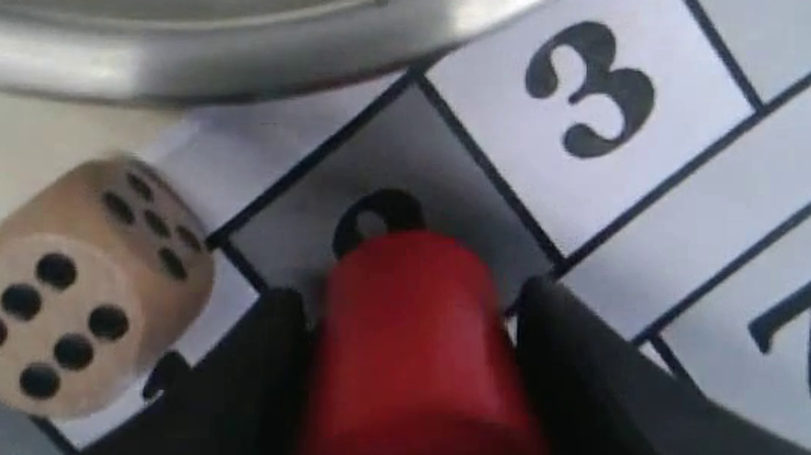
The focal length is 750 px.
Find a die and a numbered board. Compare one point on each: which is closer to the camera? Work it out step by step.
Die: pixel (64, 305), depth ≈ 10.3 cm
Numbered board: pixel (649, 143), depth ≈ 13.6 cm
Depths: 10.3 < 13.6
Closer to the camera: die
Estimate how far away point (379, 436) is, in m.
0.081
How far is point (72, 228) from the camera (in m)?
0.103
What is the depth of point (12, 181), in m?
0.130
